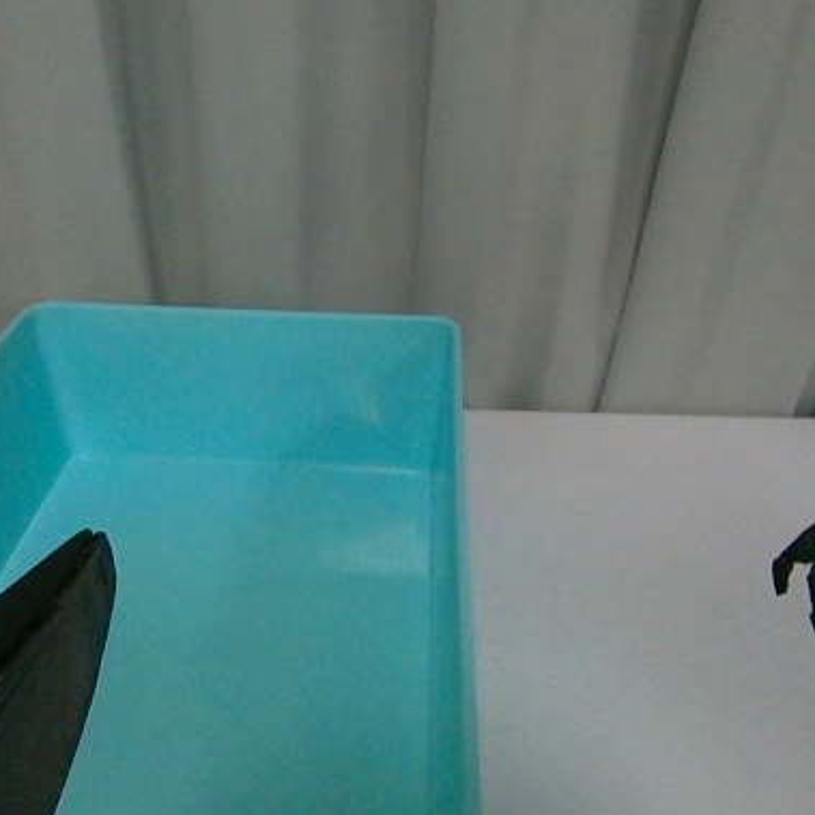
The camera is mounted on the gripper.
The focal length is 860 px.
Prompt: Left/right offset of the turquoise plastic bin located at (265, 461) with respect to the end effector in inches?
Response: left by 2.7 inches

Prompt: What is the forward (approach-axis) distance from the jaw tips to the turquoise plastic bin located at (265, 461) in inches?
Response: 13.1 inches

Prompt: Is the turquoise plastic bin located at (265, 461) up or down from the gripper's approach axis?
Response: down

